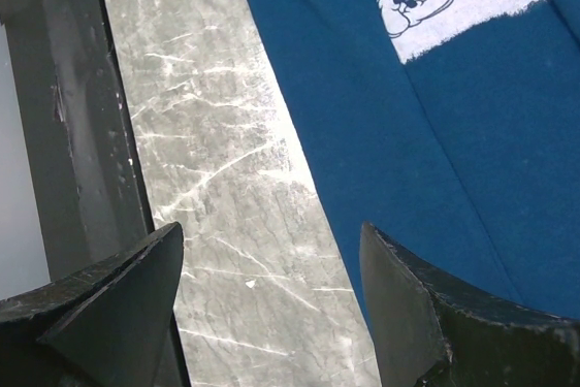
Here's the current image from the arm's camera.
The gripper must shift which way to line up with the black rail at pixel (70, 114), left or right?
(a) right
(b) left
(b) left
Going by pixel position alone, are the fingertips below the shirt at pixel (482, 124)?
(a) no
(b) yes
(b) yes
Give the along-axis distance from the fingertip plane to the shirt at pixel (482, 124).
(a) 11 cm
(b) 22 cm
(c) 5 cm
(a) 11 cm
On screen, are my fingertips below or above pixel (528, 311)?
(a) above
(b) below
(a) above
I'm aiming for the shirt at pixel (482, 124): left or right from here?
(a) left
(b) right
(b) right
